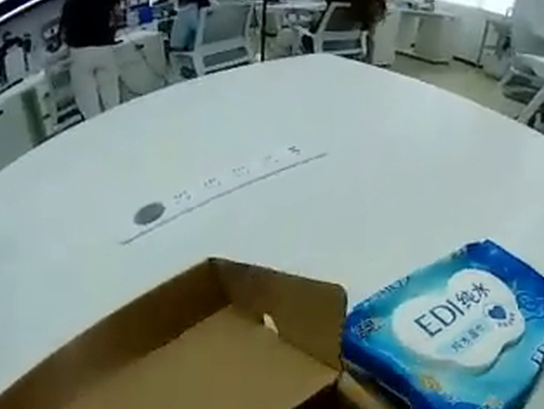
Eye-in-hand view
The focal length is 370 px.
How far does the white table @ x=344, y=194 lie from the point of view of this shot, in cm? 42.0 centimetres.
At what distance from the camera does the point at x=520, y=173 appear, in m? Its depth is about 0.453 metres.
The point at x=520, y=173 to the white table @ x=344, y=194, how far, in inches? About 11.0 inches apart.
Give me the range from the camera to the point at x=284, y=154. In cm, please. About 51.6 centimetres.
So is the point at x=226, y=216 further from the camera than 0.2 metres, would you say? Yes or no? yes
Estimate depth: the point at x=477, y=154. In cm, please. It's about 49.9 centimetres away.
